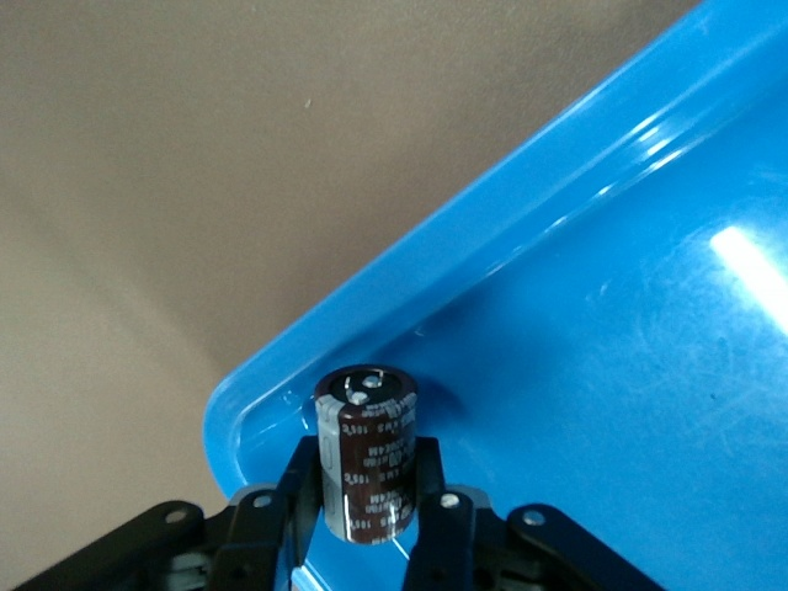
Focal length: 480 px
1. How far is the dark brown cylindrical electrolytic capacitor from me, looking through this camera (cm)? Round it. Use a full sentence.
Seen from the camera, the dark brown cylindrical electrolytic capacitor lies at a depth of 13 cm.
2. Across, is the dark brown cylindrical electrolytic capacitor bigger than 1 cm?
yes
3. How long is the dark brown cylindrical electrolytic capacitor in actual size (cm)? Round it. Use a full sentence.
The object referred to as the dark brown cylindrical electrolytic capacitor is roughly 5 cm long.
